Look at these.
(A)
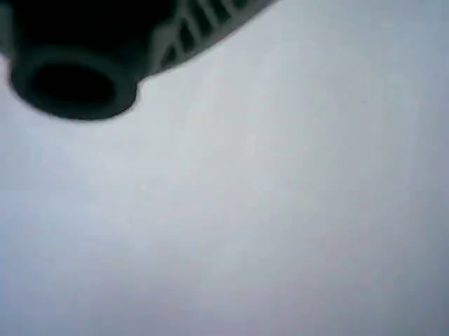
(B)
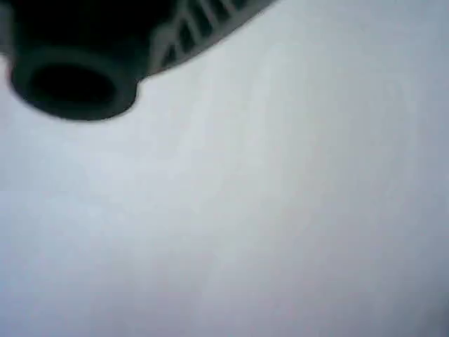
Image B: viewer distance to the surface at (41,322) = 0.253 m
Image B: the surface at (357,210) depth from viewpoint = 0.224 m
